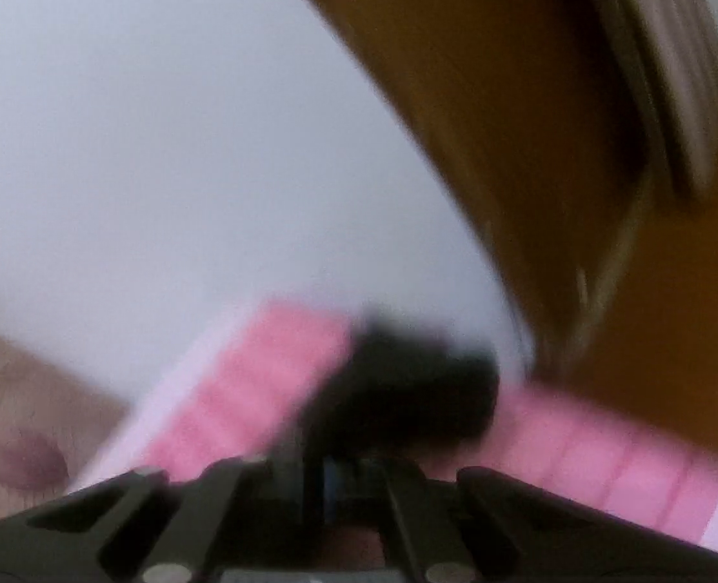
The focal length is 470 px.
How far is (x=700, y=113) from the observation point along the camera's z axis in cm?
69.3

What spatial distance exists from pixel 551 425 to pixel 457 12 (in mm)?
519

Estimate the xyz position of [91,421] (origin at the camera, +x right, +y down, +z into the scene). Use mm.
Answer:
(-218, 106, 343)

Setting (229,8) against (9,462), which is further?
(229,8)

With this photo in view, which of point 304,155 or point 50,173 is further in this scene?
point 304,155

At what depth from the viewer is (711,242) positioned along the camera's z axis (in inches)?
29.72

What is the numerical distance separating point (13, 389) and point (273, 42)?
372 millimetres

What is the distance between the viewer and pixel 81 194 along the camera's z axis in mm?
323

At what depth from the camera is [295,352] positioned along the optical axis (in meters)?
0.300

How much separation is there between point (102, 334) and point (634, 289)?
2.864 ft

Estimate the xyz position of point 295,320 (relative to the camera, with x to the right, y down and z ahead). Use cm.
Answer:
(-4.5, 2.0, 34.0)

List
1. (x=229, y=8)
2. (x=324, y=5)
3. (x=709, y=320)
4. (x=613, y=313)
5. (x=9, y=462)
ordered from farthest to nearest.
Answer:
(x=613, y=313)
(x=709, y=320)
(x=324, y=5)
(x=229, y=8)
(x=9, y=462)

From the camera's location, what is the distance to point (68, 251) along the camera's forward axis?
322mm

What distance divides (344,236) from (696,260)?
726 mm

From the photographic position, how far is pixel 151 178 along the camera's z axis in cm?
35.4

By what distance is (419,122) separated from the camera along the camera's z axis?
0.497 m

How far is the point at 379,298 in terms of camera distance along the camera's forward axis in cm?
50.2

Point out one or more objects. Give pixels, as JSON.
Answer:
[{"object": "garment", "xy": [411, 385]}]
